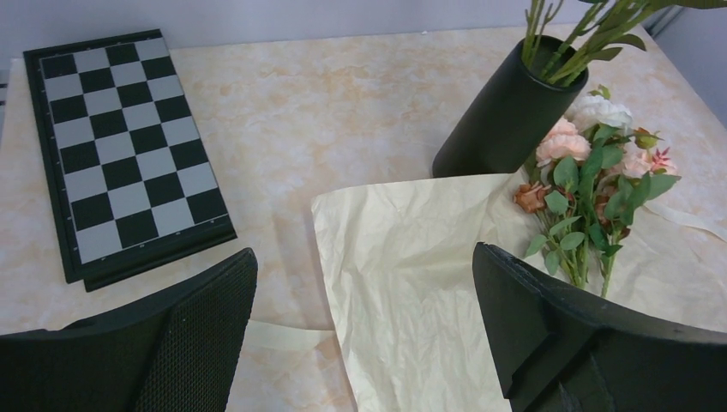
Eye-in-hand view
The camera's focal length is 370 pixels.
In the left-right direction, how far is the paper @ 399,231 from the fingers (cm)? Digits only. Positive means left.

-3.2

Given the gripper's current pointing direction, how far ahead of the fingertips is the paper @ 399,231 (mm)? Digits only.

154

